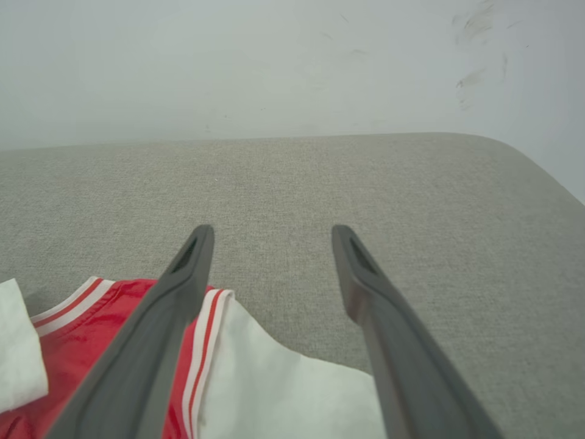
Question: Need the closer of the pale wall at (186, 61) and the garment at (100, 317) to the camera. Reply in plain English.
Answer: From the camera's viewpoint, the closer of the pale wall at (186, 61) and the garment at (100, 317) is the garment.

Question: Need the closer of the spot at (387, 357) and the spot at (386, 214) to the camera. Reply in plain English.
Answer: From the camera's viewpoint, the closer of the spot at (387, 357) and the spot at (386, 214) is the spot at (387, 357).

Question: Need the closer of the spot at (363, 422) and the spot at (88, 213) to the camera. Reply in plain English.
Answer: From the camera's viewpoint, the closer of the spot at (363, 422) and the spot at (88, 213) is the spot at (363, 422).

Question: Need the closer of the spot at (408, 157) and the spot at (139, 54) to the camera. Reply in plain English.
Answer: From the camera's viewpoint, the closer of the spot at (408, 157) and the spot at (139, 54) is the spot at (408, 157).

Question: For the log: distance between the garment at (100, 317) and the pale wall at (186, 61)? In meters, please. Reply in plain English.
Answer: The estimated distance from the pale wall at (186, 61) to the garment at (100, 317) is 0.443 meters.

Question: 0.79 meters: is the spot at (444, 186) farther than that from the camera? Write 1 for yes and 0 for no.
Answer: 0

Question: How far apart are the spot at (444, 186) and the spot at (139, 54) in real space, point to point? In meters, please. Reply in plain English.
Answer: The distance from the spot at (444, 186) to the spot at (139, 54) is 0.497 meters.

